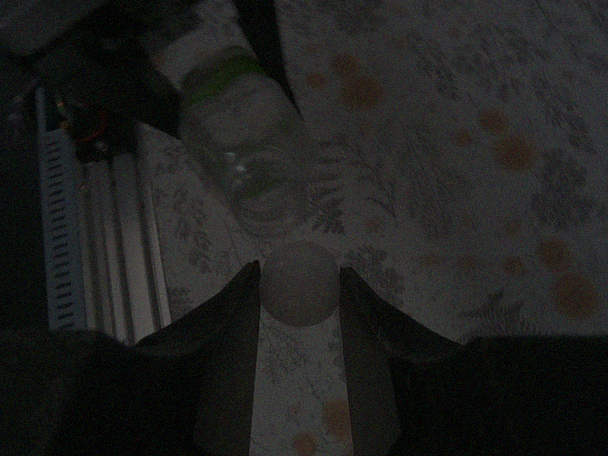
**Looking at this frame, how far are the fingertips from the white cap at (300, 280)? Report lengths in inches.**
0.4

